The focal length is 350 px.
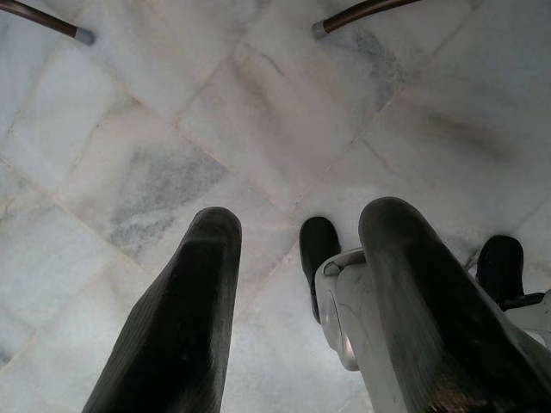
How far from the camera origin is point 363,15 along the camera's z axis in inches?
22.70

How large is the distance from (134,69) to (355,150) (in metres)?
0.434

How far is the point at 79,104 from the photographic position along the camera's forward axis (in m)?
0.653

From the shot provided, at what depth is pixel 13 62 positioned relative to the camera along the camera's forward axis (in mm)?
657

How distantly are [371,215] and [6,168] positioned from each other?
0.790 m

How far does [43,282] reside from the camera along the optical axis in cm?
66.2

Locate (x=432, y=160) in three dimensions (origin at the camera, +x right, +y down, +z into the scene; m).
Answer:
(0.272, -0.082, 0.621)

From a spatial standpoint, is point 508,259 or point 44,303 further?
point 44,303

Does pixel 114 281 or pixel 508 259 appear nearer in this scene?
pixel 508 259

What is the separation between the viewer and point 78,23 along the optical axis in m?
0.649

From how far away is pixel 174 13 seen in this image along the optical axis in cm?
64.0

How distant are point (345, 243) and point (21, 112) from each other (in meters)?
0.656

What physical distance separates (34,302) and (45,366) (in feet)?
0.408

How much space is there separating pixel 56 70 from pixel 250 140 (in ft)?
1.282

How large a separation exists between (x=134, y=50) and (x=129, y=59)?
20 millimetres

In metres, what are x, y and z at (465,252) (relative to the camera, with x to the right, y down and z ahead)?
(0.333, 0.082, 0.624)

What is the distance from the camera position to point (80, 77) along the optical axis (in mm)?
651

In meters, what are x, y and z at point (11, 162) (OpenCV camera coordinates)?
(-0.510, -0.085, 0.662)

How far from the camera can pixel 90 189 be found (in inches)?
25.79

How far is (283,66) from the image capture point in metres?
0.633
